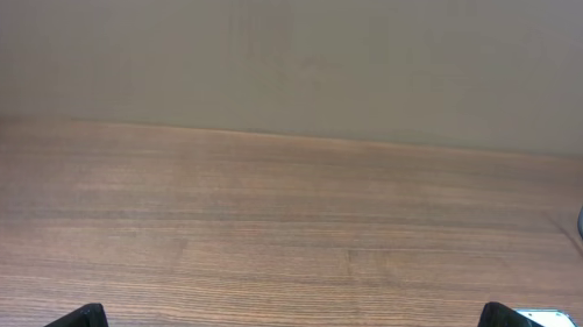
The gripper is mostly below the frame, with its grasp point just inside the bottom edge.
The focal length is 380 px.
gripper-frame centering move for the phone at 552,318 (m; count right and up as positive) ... 0.229, -0.177
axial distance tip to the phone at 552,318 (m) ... 0.177
